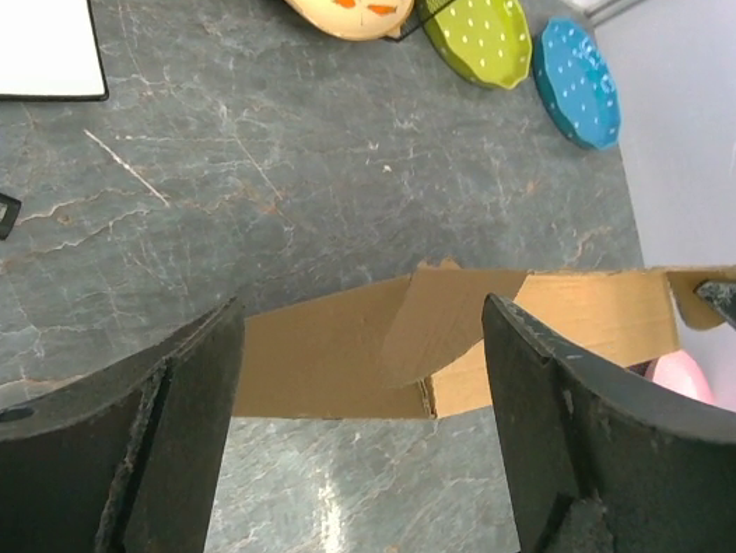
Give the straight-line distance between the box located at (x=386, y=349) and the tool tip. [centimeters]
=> 7
